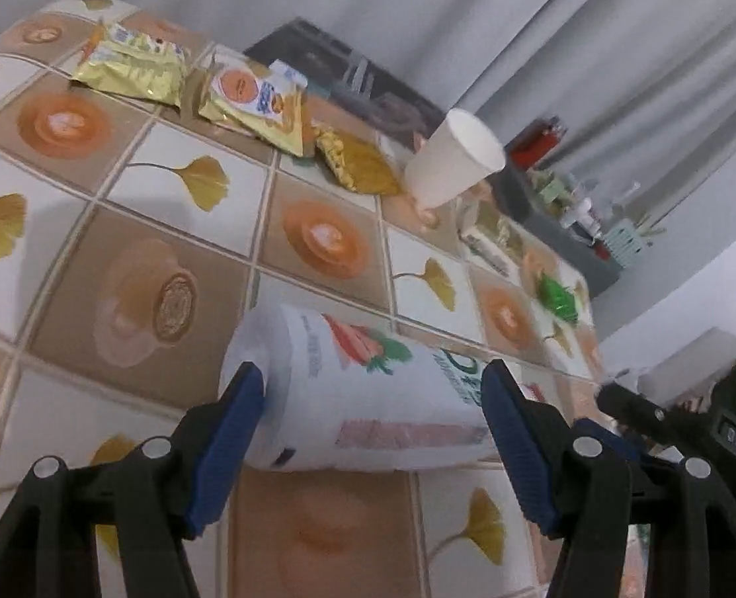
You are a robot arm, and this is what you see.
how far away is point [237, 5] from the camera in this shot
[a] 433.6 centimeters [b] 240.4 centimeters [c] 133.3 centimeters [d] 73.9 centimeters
d
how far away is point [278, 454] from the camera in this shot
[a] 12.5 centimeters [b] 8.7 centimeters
a
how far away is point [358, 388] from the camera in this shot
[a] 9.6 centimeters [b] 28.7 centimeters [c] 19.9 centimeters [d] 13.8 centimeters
d
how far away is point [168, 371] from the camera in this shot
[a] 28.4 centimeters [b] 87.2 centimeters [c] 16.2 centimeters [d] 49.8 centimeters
c
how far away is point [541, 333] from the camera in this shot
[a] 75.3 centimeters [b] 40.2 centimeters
b
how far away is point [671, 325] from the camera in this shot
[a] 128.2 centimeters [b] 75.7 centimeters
a
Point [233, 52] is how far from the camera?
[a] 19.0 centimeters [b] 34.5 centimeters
b
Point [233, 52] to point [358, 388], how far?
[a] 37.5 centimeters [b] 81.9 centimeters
a
